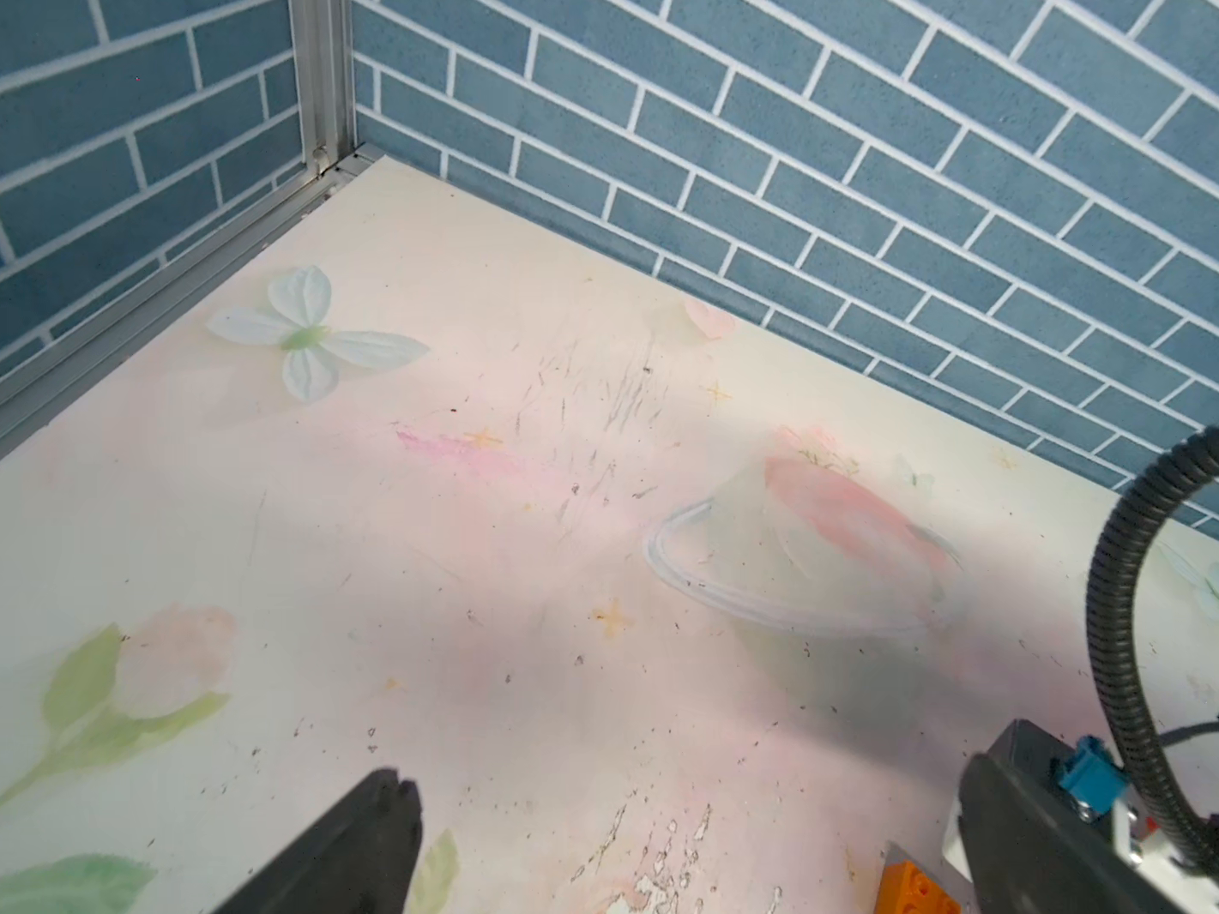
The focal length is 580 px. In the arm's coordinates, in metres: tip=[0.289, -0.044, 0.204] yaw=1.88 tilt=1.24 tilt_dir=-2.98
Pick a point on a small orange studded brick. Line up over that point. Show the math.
Small orange studded brick: pixel (903, 890)
Going straight down, the gripper lands at: (490, 912)
Error right in the image ≈ 0.190 m
Error up in the image ≈ 0.013 m
Image right, in the arm's axes = (cos(yaw), sin(yaw)) = (cos(1.88), sin(1.88)) = (-0.304, 0.953)
Image up, in the arm's axes = (-sin(yaw), cos(yaw)) = (-0.953, -0.304)
Move = error right × image right + error up × image up = 0.190 × (-0.304, 0.953) + 0.013 × (-0.953, -0.304) = (-0.070, 0.177) m
New position = tip + move = (0.289, -0.044) + (-0.070, 0.177) = (0.219, 0.133) m
Length of the move = √((-0.070)² + 0.177²) = 0.190 m
Lined up before the move (within 0.02 m)? 0.190 ≥ 0.02, so no
